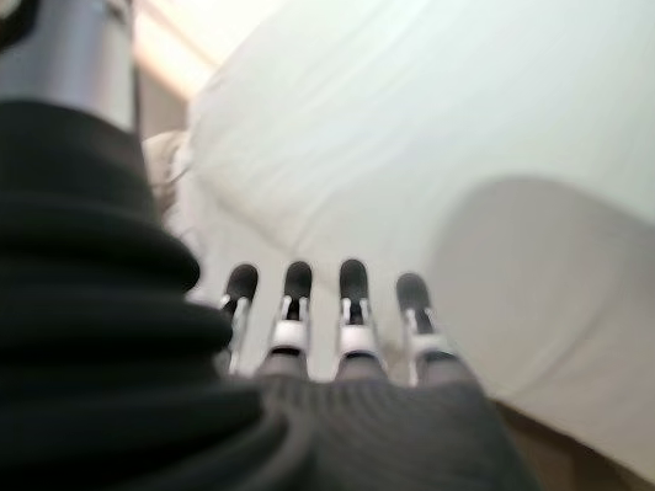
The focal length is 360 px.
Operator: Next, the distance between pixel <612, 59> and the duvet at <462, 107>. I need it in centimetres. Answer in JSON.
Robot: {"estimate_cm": 10.7}
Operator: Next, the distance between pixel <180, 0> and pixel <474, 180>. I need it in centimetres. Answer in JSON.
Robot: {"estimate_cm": 266.5}
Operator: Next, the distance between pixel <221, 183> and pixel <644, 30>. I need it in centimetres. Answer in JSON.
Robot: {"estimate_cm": 52.9}
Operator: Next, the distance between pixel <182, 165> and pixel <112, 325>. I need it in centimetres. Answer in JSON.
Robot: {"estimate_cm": 143.6}
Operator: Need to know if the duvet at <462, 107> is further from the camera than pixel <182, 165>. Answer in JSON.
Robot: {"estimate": false}
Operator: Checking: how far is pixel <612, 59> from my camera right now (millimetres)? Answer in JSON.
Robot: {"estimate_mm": 279}
